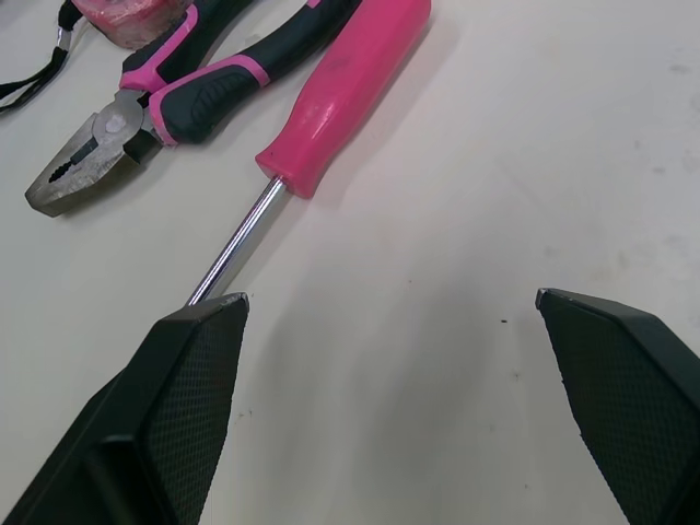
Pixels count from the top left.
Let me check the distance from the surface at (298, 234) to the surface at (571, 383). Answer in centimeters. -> It's about 8.7 cm.
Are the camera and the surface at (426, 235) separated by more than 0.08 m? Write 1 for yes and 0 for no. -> 1
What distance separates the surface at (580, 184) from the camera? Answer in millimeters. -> It's 122 mm away.
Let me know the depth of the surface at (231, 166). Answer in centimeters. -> Roughly 15.4 cm.
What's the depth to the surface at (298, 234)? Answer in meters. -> Roughly 0.138 m from the viewpoint.
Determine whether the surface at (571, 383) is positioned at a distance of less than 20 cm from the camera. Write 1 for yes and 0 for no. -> 1
